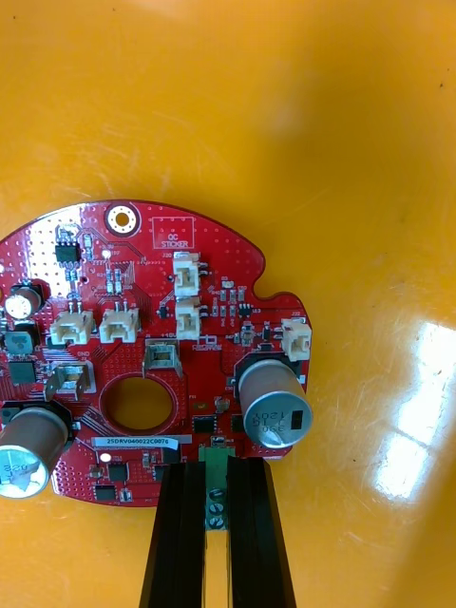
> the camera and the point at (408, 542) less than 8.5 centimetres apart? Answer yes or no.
no
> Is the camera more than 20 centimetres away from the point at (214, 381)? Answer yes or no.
no
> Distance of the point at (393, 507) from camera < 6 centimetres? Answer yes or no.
no
